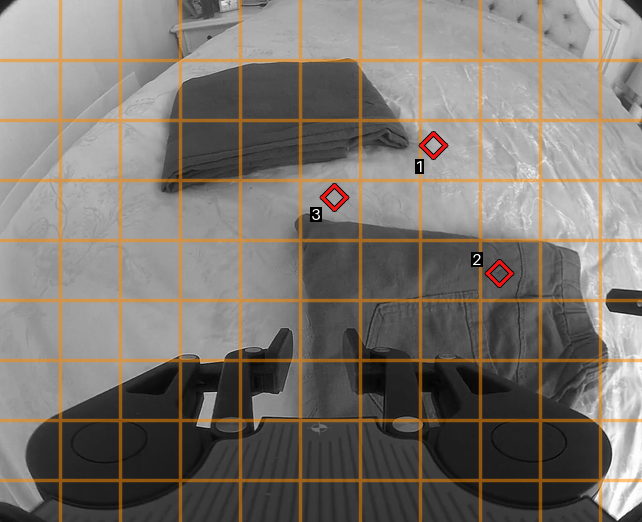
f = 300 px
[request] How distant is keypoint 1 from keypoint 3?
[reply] Approximately 179 millimetres.
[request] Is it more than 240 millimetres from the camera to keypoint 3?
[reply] Yes.
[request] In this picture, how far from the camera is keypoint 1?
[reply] Approximately 370 millimetres.
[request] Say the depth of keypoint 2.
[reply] Approximately 242 millimetres.
